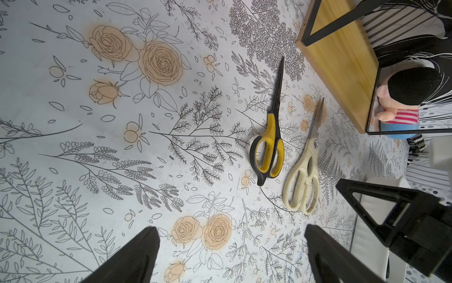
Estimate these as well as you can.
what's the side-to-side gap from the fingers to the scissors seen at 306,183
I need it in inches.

5.1 in to the right

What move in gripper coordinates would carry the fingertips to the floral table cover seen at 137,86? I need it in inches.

3.2 in to the left, 2.6 in up and 3.4 in forward

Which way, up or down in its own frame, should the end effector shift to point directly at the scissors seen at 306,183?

down

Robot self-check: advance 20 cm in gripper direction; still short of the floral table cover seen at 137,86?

no

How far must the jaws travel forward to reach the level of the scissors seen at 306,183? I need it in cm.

14.5 cm

